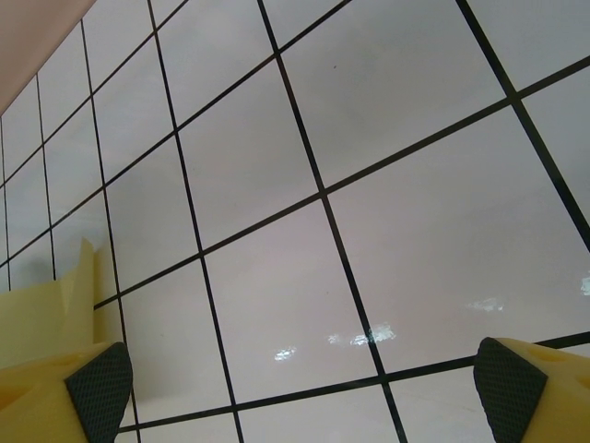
Tell me which of the point at x=52, y=393 and the glossy gridded table at x=388, y=185 sits nearer to the lens.
Going with the point at x=52, y=393.
Tell me which of the point at x=409, y=15 and the point at x=129, y=402 sits nearer to the lens.
Going with the point at x=409, y=15.
Tell me which of the point at x=476, y=329 and the point at x=133, y=353 sits nearer to the lens.
Going with the point at x=476, y=329.
Judging from the image, how far is the point at x=409, y=15 from the glossy gridded table at x=388, y=185?
Around 9.0 cm, point to point.
How far into the scene is the point at x=261, y=202, counting from the camera?
Close to 22.7 cm.
Estimate how far from the lens the point at x=206, y=281 is.
Somewhere near 24.5 cm.
